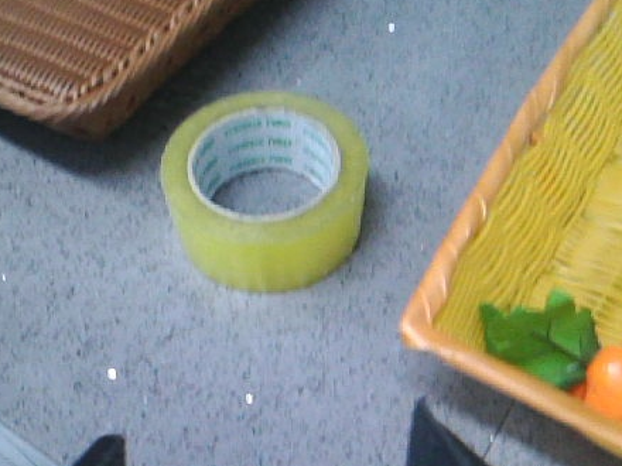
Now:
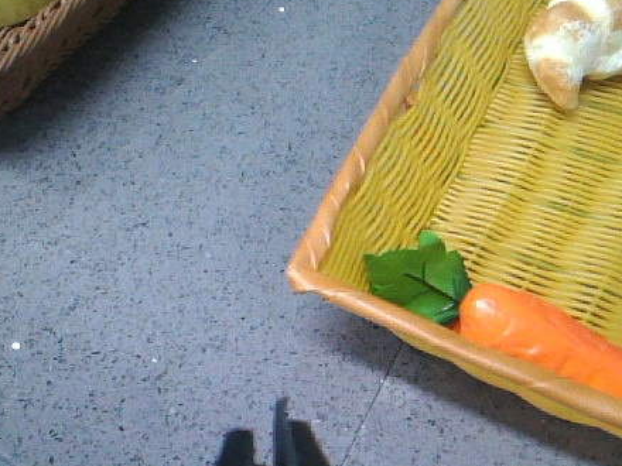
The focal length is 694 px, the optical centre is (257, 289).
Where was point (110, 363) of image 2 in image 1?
[205, 399]
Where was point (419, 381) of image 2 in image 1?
[533, 442]
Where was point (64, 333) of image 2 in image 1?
[159, 364]
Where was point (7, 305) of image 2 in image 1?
[105, 331]
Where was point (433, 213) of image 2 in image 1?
[554, 257]
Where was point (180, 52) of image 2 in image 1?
[283, 72]
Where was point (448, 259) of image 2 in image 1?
[578, 318]
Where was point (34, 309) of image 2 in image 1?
[131, 337]
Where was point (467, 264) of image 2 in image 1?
[593, 319]
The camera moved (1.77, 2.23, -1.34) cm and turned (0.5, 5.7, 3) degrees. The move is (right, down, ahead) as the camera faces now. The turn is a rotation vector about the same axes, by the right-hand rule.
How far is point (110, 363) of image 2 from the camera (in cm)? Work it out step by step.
In image 1: (205, 399)
Lens distortion: small
With the camera's turn undone = (205, 399) rotated by (-0.5, -5.7, -3) degrees = (141, 411)
Shift in y = 411 - 363 = 48 px
Pixels from centre = 411 - 289 = 122 px
Depth = (focal length · move down - pixels from centre · move ahead) / shift = (694 · 2.23 - 122 · (-1.34)) / 48 = (1547.62 - (-163.48)) / 48 = 1711.1 / 48 = 35.6 cm
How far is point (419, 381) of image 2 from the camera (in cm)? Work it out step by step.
In image 1: (533, 442)
Lens distortion: small
With the camera's turn undone = (533, 442) rotated by (-0.5, -5.7, -3) degrees = (464, 431)
Shift in y = 431 - 381 = 50 px
Pixels from centre = 431 - 289 = 142 px
Depth = (focal length · move down - pixels from centre · move ahead) / shift = (694 · 2.23 - 142 · (-1.34)) / 50 = (1547.62 - (-190.28)) / 50 = 1737.9 / 50 = 34.8 cm
